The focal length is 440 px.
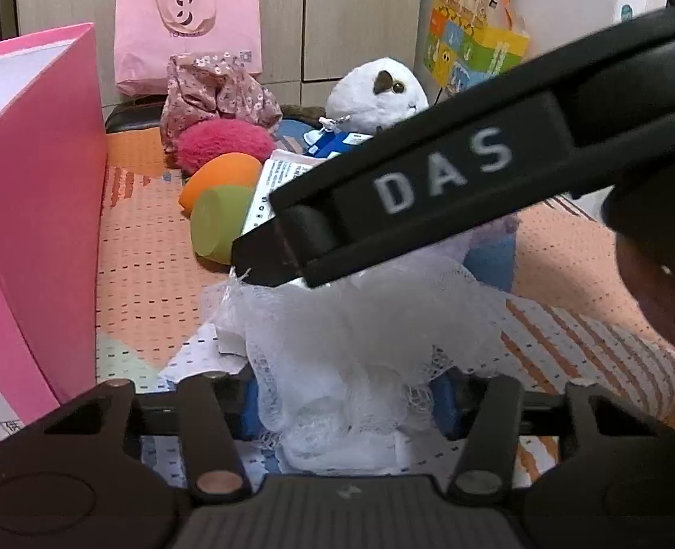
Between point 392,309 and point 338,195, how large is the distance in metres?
0.056

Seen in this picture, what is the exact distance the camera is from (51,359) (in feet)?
0.375

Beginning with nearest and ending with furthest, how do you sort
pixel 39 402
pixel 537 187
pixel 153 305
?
pixel 537 187
pixel 39 402
pixel 153 305

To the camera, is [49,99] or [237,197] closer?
[49,99]

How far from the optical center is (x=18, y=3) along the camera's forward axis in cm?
65.1

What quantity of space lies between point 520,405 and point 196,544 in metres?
0.073

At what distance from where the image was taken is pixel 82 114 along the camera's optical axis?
0.205 metres

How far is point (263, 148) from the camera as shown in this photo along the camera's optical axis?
291 mm

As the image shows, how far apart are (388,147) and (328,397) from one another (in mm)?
76

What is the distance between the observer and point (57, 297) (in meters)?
0.131

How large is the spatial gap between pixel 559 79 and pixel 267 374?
0.105 meters

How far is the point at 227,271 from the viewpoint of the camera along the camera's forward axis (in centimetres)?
22.0

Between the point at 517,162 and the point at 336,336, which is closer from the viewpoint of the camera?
the point at 517,162

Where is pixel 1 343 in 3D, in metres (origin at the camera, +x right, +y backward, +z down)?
(-0.096, -0.098, 0.021)

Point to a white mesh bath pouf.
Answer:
[341,335]

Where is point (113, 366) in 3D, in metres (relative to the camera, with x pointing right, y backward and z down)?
(-0.093, -0.165, 0.039)

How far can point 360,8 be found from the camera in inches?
40.10

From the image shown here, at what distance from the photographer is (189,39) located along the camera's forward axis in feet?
2.589
